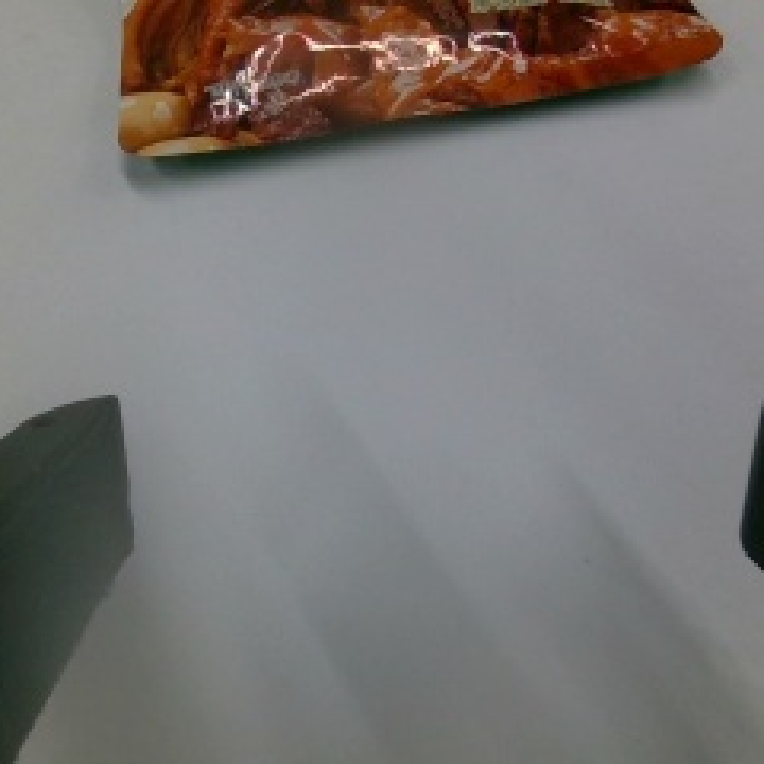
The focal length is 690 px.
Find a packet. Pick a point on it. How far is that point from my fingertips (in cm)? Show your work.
Where the fingertips would meet: at (426, 421), depth ≈ 11.2 cm
Packet: at (246, 71), depth ≈ 18.1 cm
Forward = object depth − fingertip depth = 18.1 − 11.2 = 6.9 cm
Right of the fingertips ≈ -4.1 cm
Down from the fingertips ≈ -8.8 cm
Total distance = √(forward² + right² + down²) = √(6.9² + (-4.1)² + (-8.8)²) = 11.9 cm
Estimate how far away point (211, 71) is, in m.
0.18
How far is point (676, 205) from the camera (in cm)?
16.5
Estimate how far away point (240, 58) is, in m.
0.18
